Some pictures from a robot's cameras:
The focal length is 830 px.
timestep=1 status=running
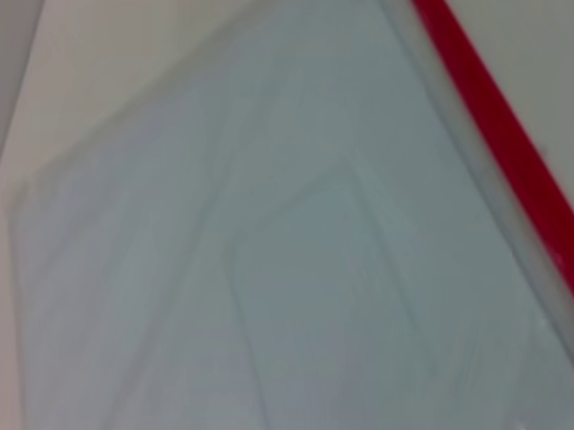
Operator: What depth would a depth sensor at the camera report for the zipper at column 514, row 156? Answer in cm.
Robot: 28.1 centimetres
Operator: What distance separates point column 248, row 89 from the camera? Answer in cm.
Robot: 38.7 centimetres
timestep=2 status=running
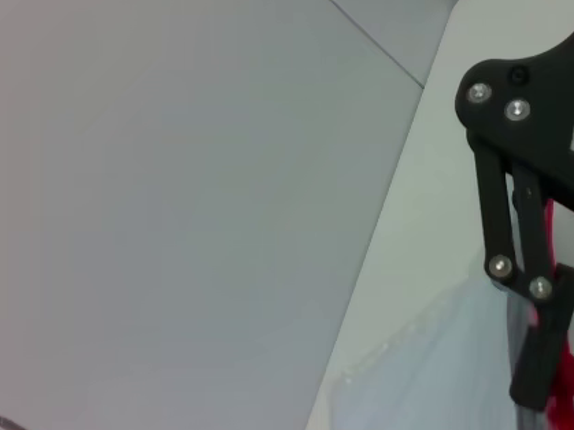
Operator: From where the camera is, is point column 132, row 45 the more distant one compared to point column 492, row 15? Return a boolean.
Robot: false
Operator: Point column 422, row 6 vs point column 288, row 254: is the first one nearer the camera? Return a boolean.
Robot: false
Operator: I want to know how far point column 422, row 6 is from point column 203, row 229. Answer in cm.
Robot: 31.2 centimetres
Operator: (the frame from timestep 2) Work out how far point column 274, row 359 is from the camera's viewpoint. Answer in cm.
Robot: 55.1 centimetres
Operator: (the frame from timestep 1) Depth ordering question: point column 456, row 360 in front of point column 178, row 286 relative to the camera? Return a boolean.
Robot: true
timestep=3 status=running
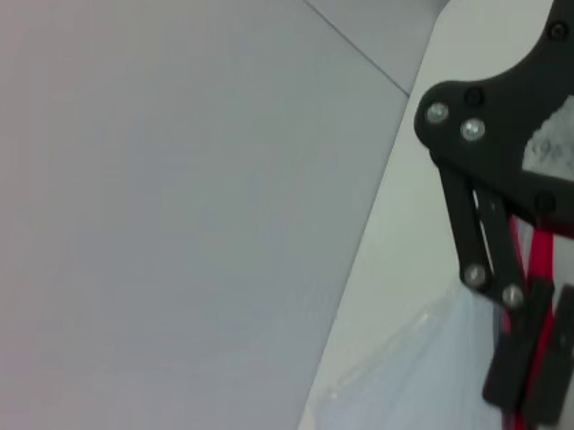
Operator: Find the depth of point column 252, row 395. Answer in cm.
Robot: 54.0 centimetres
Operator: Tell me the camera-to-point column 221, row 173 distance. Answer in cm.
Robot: 56.2 centimetres
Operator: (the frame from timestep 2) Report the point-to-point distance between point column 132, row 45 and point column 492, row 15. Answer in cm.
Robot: 30.8 centimetres
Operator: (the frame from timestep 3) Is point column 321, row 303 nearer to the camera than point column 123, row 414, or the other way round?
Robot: point column 123, row 414
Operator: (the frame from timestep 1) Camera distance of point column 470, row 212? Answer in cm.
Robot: 28.8 centimetres
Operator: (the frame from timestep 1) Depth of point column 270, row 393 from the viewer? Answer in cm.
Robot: 32.0 centimetres
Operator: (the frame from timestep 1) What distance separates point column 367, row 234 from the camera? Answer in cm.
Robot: 31.3 centimetres
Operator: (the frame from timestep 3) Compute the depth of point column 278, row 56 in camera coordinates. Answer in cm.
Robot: 61.6 centimetres
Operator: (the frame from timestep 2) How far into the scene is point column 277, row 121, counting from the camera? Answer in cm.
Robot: 59.1 centimetres
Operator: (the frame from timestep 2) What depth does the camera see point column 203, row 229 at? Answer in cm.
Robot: 53.4 centimetres
